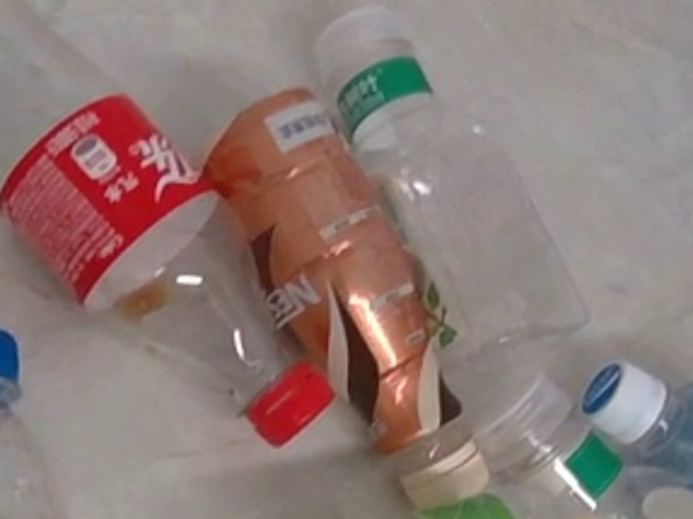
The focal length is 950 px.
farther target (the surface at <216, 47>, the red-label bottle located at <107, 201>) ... the surface at <216, 47>
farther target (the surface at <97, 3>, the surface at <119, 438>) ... the surface at <97, 3>
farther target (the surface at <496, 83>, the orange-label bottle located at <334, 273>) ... the surface at <496, 83>
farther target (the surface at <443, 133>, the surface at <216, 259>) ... the surface at <443, 133>
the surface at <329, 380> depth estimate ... 34.7 cm
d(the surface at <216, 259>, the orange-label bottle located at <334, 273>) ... 4.3 cm
